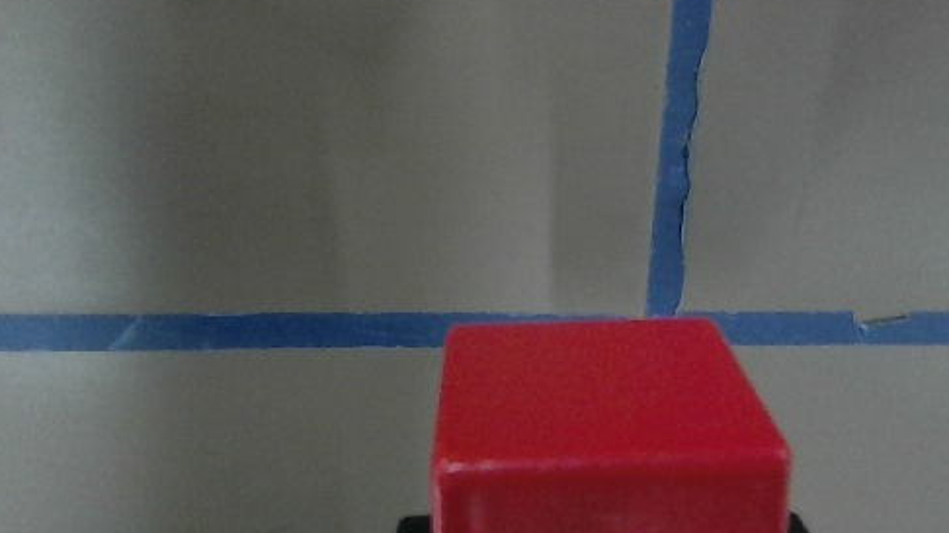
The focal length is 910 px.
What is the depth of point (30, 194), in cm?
22.0
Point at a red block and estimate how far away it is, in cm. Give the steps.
Pixel: (614, 459)
Edge pixels: (434, 512), (785, 512)
Size in the image = 785 − 434 = 351 px
Actual size ≈ 4.9 cm
Distance = focal length × actual size / size in the image = 910 × 4.9 / 351 = 12.7 cm
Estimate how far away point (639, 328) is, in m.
0.17
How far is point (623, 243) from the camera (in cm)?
23.9
